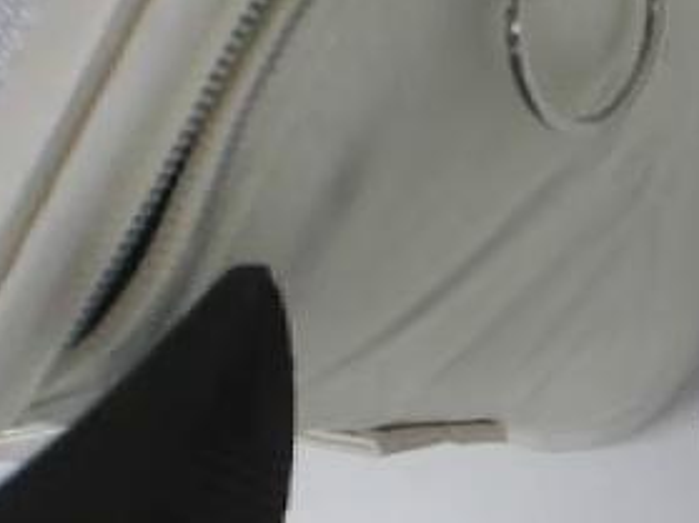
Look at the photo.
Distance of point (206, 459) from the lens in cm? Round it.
Roughly 10 cm.
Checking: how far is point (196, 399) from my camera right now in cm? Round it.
About 10 cm.
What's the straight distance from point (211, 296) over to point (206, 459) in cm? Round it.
Best guess: 2 cm.
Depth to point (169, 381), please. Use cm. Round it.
The camera is 10 cm from point (169, 381).
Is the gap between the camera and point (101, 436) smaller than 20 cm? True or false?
true
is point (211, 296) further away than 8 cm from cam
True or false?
true
